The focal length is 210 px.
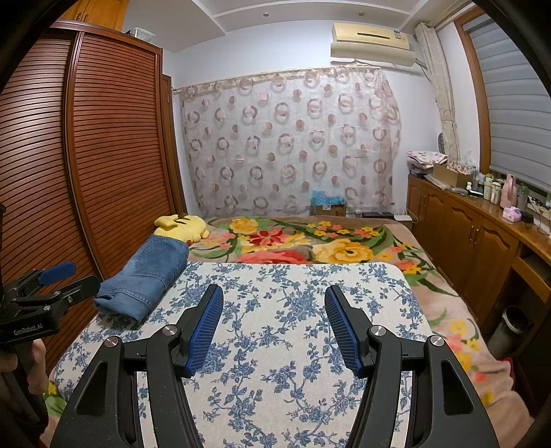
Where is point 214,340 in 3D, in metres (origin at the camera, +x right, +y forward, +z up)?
(-0.099, 0.336, -0.178)

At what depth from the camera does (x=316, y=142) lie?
6.276 ft

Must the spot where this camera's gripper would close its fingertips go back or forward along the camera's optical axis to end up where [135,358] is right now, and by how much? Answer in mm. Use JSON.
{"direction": "back", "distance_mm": 69}

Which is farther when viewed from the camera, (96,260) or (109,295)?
(96,260)

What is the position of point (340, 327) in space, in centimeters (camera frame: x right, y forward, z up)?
(3.1, 9.1, -4.2)

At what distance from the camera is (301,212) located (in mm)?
2207

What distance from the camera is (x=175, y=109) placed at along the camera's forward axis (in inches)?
77.12

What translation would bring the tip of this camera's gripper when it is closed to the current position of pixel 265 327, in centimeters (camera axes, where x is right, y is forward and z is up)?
(-1.3, 23.1, -12.2)

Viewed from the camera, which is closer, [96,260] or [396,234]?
[96,260]

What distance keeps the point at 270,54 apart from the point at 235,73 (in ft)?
1.319

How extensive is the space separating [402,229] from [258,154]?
1.470m

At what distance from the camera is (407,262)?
3.013 ft

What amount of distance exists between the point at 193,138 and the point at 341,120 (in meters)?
1.518

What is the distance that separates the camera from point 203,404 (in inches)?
8.84

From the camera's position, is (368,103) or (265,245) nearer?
(265,245)

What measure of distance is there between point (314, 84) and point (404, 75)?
3.140ft

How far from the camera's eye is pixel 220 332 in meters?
0.353

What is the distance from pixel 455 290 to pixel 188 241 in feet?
5.892

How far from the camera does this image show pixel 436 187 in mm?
1373

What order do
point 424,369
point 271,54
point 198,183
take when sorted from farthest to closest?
point 198,183
point 271,54
point 424,369

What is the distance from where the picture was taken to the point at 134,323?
365mm

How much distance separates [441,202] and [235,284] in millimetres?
1668

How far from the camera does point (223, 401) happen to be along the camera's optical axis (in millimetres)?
231

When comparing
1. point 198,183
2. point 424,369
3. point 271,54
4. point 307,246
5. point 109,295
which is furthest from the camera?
point 198,183

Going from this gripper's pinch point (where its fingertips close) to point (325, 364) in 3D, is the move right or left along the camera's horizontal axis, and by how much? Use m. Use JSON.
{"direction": "right", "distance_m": 0.078}

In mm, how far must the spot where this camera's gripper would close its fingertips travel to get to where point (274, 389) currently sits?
212

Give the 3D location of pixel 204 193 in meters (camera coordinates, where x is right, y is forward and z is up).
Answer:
(-0.743, 2.313, 0.475)
